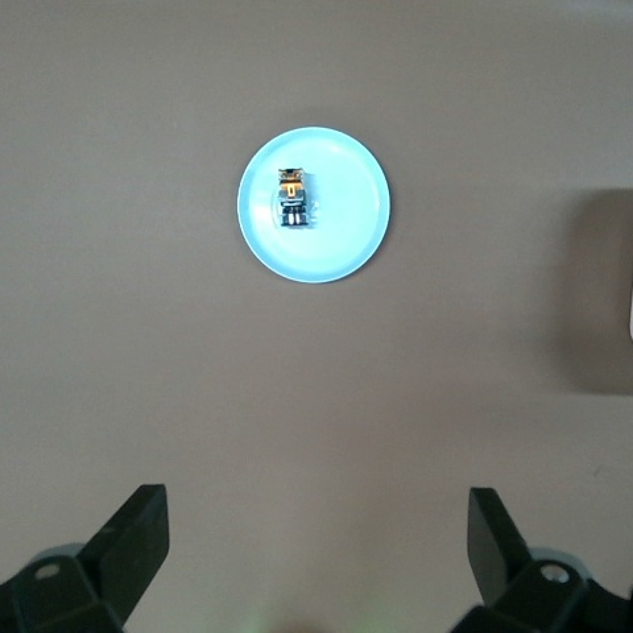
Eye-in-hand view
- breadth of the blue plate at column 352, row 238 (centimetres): 18.6
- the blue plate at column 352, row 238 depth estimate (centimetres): 63.1
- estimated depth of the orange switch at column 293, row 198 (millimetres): 594
